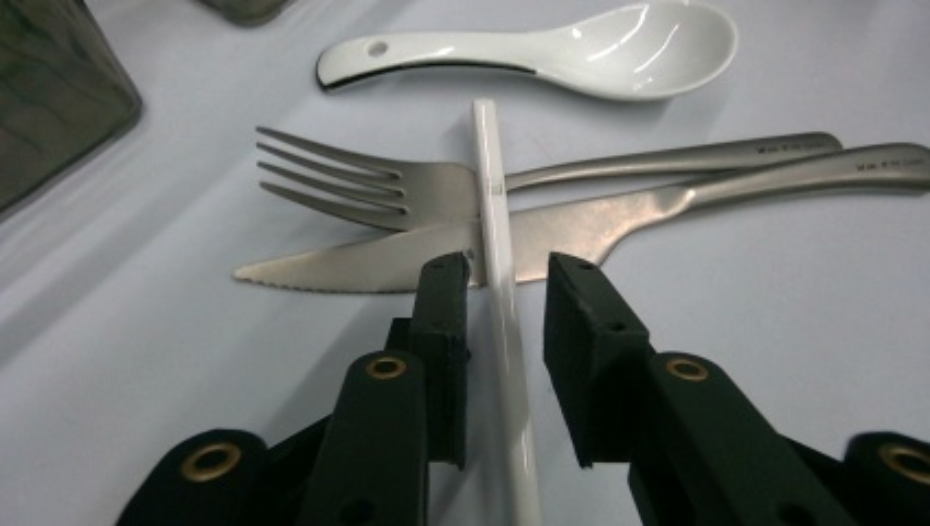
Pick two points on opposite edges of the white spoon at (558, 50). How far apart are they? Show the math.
True span ≈ 13.0 cm
Endpoints: (327, 50), (735, 50)
Span in the image = 735 - 327 = 408 px
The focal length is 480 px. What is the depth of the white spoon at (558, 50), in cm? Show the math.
Depth = focal length * true span / span in the image = 480 * 13.0 / 408 = 15.3 cm
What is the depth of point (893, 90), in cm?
19.0
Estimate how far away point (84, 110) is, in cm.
12.2
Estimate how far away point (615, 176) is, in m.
0.15
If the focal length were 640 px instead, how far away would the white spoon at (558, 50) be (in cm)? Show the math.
Depth = focal length * true span / span in the image = 640 * 13.0 / 408 = 20.4 cm
